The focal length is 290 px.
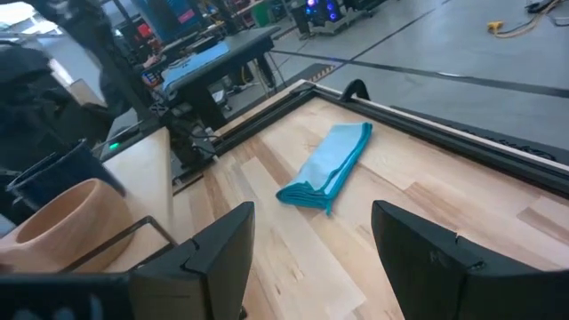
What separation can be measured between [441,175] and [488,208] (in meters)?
0.076

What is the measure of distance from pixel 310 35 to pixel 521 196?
540.4 centimetres

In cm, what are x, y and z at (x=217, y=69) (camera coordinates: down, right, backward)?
(-33.5, -24.6, -104.3)

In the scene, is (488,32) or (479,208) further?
(488,32)

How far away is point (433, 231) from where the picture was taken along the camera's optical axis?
3.03 inches

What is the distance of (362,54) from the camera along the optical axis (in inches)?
135.42

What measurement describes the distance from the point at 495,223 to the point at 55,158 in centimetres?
54.9

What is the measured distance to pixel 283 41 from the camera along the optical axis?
18.836 feet

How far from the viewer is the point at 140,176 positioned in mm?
451

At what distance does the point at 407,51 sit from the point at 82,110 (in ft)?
11.261

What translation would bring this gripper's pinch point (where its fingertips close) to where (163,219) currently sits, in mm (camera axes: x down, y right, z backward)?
(45, -146, -210)

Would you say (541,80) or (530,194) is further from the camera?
(541,80)

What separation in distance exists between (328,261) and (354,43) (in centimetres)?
409.8

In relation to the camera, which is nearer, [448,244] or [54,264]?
[448,244]

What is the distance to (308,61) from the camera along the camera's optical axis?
4.116 meters

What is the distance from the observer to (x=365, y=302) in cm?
30.3

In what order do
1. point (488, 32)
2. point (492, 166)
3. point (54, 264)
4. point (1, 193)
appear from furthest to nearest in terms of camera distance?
point (488, 32), point (1, 193), point (492, 166), point (54, 264)

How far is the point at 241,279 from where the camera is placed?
0.282 ft

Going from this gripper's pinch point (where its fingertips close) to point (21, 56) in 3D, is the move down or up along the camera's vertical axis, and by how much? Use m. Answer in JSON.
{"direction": "up", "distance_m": 0.156}

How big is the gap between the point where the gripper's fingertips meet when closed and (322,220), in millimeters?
322

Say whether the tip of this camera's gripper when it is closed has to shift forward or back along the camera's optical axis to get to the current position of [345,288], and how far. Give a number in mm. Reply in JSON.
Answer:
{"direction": "forward", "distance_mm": 216}

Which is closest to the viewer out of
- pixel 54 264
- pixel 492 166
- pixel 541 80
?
pixel 54 264

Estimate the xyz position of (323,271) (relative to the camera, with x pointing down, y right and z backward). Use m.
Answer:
(0.135, 0.047, -0.354)

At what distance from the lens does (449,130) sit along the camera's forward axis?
0.434 metres

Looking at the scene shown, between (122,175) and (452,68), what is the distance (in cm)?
260.0

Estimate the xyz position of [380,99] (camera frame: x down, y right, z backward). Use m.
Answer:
(-0.536, 0.804, -2.442)

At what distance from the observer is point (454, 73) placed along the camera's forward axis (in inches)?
89.62
